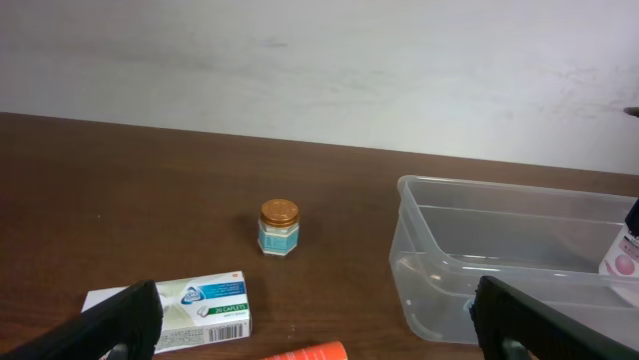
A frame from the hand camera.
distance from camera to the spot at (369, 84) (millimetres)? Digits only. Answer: 589
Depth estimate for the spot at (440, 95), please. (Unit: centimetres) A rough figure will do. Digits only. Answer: 61
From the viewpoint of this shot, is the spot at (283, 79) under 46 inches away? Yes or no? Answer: Yes.
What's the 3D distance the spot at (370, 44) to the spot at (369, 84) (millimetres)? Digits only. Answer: 68
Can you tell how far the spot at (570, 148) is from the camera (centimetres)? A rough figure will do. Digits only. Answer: 67
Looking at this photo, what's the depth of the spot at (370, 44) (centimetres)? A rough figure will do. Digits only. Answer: 56
